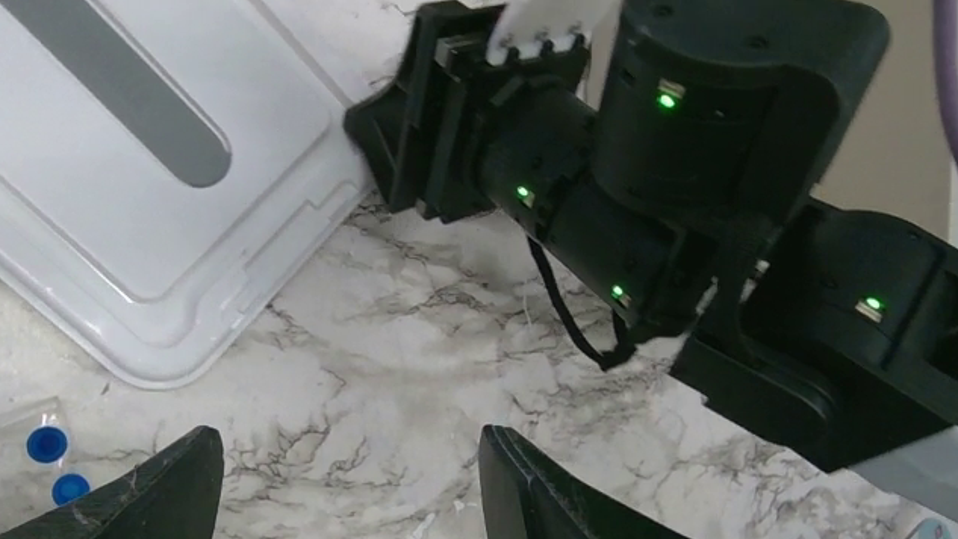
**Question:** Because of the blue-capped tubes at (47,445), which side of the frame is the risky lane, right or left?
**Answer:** Left

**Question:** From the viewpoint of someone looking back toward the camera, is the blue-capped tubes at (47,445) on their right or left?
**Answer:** Right

